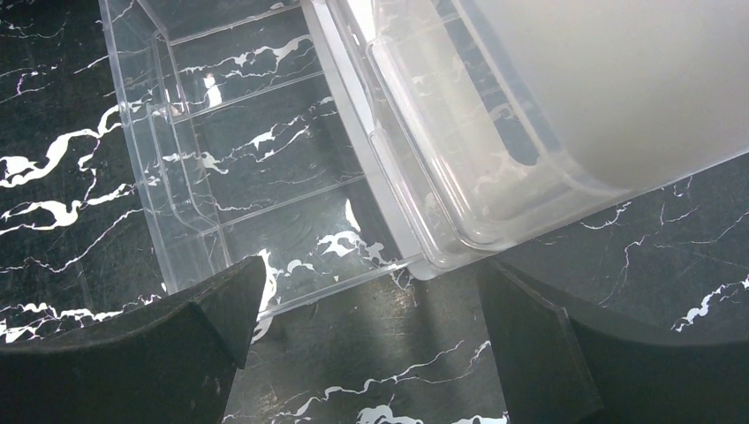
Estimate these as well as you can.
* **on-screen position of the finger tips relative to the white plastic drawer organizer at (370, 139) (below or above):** below
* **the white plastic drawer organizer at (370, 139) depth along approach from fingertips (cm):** 12.8
